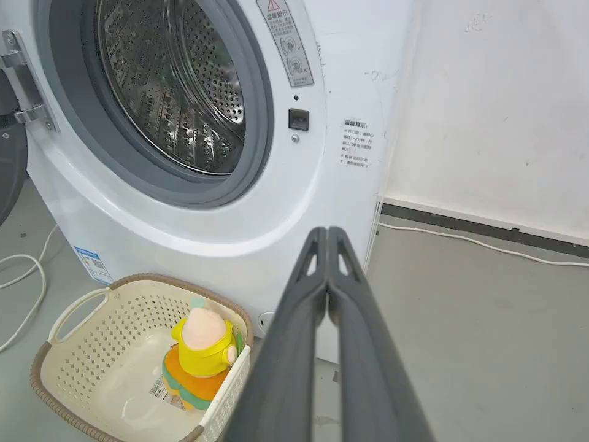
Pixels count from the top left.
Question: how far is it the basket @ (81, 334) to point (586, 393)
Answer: About 940 millimeters apart.

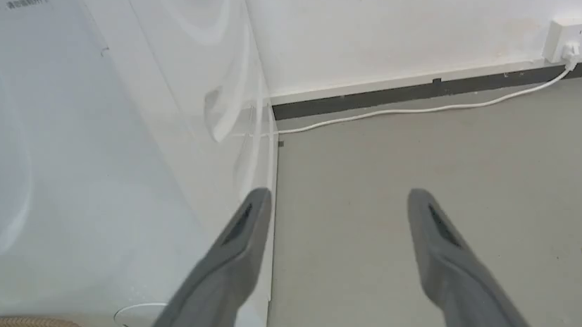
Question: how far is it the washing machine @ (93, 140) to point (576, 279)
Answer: About 607 millimeters apart.

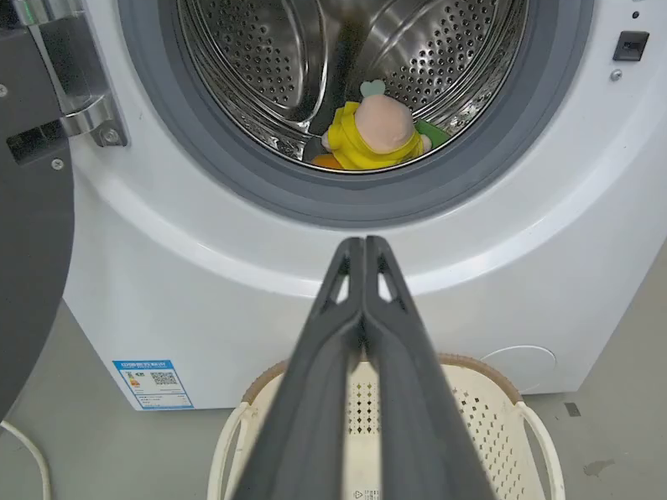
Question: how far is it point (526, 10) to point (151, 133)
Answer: About 328 millimeters apart.

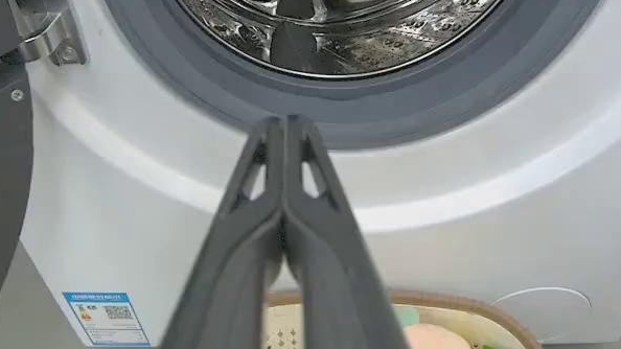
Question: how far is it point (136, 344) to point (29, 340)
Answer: About 157 millimeters apart.

